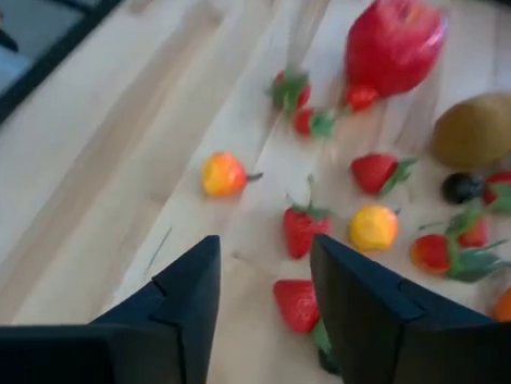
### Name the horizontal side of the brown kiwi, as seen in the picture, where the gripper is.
left

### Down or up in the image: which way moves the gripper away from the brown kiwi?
down

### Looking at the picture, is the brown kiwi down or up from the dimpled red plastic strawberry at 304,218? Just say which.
up

